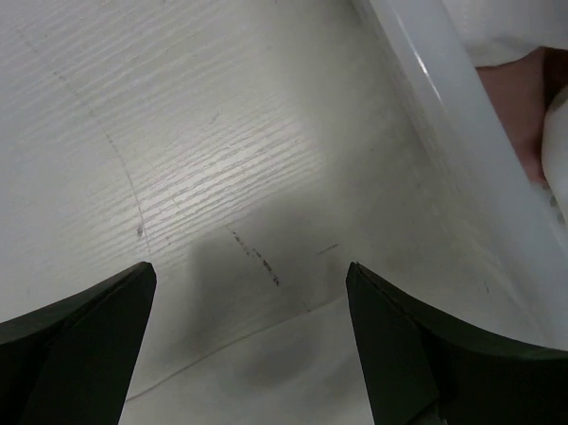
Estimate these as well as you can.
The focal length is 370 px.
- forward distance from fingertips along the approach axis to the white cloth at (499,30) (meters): 0.06
